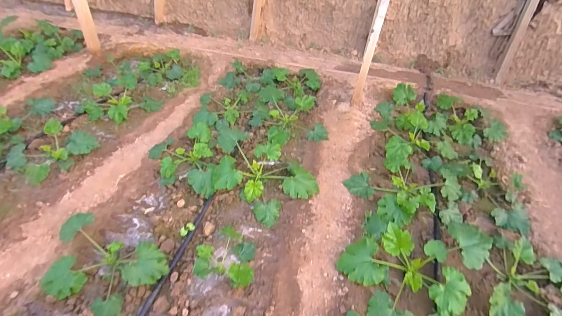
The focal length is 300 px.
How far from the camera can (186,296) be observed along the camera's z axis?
63.81 inches

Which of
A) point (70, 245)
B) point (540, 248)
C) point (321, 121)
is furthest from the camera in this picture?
point (321, 121)

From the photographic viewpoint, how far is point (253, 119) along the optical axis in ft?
9.528

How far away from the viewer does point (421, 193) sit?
2.172m

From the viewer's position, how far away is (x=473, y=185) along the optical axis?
2.410 meters

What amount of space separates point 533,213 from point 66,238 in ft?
10.564

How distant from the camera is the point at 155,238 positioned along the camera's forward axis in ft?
6.249

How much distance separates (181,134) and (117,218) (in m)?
0.913

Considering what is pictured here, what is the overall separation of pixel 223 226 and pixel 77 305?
2.832ft

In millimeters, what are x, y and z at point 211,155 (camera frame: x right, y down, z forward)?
(-548, -23, 2342)

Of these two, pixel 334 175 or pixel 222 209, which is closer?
pixel 222 209

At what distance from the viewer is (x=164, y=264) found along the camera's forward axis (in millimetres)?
1637

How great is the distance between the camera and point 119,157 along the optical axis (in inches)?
95.15

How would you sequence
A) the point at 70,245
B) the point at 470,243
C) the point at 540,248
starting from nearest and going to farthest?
the point at 470,243 < the point at 70,245 < the point at 540,248

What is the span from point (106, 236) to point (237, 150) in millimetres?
1089

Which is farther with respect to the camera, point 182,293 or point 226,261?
point 226,261

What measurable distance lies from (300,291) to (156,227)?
98.5 cm

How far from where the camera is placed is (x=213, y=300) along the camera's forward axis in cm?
161.6

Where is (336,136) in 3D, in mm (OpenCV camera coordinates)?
(519, -197, 2758)

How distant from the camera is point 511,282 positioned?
1827mm

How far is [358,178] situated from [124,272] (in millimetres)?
1673

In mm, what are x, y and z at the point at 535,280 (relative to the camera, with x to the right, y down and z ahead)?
(1535, 742, 1783)

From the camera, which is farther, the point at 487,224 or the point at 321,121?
the point at 321,121
